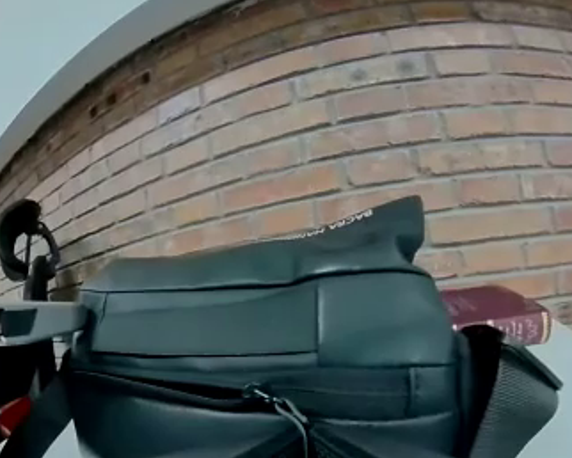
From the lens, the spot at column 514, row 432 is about 6 cm away.
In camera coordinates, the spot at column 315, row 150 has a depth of 48 cm.
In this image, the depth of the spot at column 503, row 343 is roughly 7 cm.
